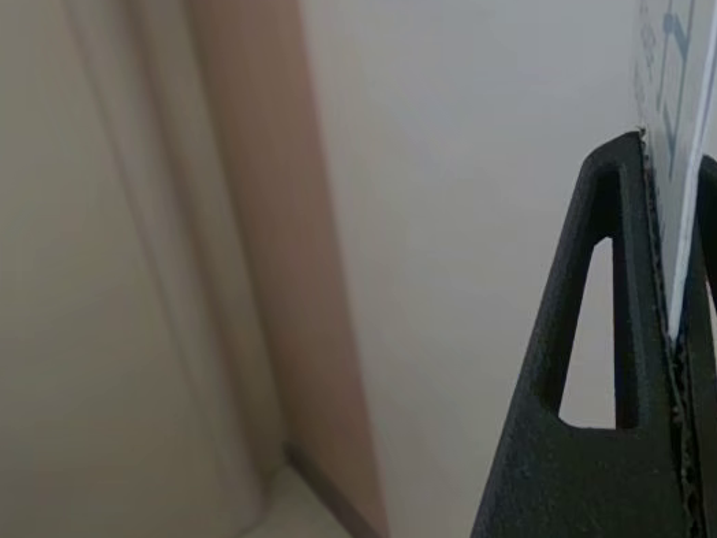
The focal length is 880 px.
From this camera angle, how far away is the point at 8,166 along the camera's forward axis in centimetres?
78.7

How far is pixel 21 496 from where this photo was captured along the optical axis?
95.0 cm

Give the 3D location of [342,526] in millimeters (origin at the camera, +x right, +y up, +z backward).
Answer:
(-11, -304, -1097)

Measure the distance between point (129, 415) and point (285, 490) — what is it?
251mm

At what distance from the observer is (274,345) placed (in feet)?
3.403

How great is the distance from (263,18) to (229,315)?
0.412 m

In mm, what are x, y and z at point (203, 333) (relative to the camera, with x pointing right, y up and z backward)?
(-155, -66, -1002)

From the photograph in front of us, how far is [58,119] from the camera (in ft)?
2.573

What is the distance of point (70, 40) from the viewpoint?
0.752 meters

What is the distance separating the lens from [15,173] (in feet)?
2.602

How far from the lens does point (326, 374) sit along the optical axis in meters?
0.920

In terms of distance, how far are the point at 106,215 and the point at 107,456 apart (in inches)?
10.75

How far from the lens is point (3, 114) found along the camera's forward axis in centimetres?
76.0

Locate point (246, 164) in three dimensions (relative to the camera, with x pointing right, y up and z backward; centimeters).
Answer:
(-9.7, 9.8, -86.3)

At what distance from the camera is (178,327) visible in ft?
3.210
